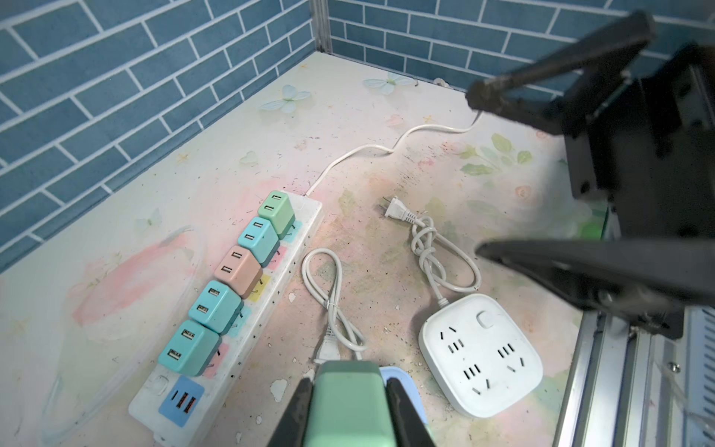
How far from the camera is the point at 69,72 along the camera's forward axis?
380mm

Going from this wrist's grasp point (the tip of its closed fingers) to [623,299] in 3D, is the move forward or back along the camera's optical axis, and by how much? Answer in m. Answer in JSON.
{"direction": "forward", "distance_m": 0.029}

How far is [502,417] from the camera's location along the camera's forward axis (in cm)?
25.4

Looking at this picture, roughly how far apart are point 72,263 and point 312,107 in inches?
19.65

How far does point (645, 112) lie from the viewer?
0.137 meters

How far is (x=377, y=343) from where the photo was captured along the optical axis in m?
0.297

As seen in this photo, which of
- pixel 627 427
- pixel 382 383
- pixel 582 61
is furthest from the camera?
pixel 627 427

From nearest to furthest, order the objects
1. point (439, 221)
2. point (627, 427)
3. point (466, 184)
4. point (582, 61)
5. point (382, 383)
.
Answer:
point (382, 383), point (582, 61), point (627, 427), point (439, 221), point (466, 184)

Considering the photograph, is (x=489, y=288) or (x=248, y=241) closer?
(x=248, y=241)

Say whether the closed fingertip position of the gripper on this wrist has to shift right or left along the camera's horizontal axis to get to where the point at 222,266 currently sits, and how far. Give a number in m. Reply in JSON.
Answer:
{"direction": "left", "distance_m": 0.138}

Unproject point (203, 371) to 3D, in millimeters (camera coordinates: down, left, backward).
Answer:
(126, 153, -265)

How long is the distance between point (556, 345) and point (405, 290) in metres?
0.176

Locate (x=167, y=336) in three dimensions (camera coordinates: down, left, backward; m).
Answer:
(0.110, 0.231, -0.321)

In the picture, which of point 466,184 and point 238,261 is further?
point 466,184

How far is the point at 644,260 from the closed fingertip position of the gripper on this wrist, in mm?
129

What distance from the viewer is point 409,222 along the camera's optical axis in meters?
0.383

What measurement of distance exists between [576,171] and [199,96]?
2.156 feet

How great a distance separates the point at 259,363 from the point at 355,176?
0.305 metres

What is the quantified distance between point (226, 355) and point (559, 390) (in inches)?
14.10

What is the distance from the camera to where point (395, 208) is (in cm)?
37.5

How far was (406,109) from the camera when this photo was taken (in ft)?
1.743

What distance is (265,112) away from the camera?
1.848ft

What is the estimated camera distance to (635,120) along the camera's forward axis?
14.2cm

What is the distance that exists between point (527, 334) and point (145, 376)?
0.454 meters

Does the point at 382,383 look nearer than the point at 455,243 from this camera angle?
Yes

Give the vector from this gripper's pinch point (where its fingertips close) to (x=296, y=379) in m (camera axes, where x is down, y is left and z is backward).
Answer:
(0.092, 0.057, -0.190)

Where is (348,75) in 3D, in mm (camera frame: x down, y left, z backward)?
(-391, -1, -620)
